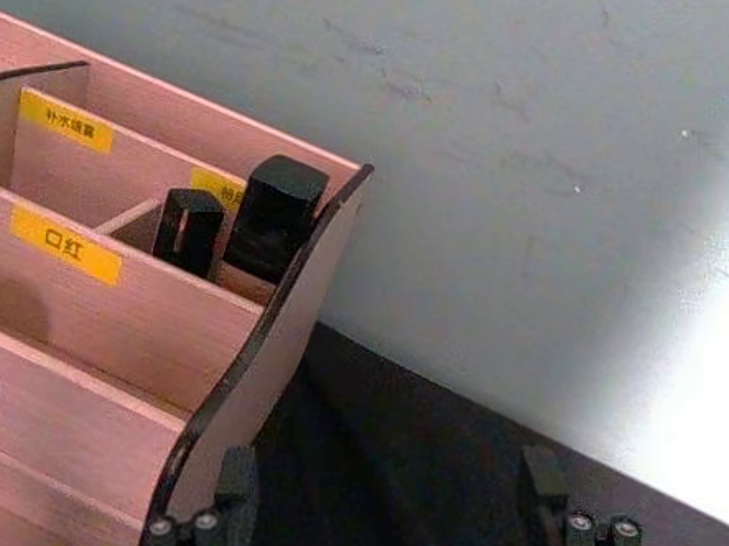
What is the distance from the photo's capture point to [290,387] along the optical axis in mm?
374

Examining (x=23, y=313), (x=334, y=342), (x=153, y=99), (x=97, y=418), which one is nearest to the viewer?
(x=97, y=418)

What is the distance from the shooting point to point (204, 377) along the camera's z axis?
0.266 metres

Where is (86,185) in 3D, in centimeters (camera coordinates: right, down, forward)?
(-13.6, -4.3, 31.4)

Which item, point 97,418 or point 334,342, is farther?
point 334,342

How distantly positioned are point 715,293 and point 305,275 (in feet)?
0.838

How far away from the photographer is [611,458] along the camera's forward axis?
0.437 metres

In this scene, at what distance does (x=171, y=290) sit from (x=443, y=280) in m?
0.211

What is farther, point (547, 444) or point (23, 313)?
point (547, 444)

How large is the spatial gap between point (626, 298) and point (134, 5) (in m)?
0.362

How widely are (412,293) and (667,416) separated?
18.0 cm

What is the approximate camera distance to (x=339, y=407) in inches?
14.63

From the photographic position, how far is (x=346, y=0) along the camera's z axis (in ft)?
1.225

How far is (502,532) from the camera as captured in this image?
1.086 feet

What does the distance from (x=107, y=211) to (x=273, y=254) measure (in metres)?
0.108

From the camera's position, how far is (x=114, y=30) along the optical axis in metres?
0.424

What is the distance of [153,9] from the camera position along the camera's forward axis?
410 mm

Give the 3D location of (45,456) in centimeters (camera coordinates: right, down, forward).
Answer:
(-11.2, 6.4, 22.5)

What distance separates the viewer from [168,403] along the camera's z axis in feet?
0.907

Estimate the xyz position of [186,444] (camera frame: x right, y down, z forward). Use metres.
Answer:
(-0.054, 0.053, 0.198)

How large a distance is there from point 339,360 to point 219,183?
0.509ft

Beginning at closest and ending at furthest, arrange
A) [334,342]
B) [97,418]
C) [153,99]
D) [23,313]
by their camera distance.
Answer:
[97,418] → [23,313] → [153,99] → [334,342]
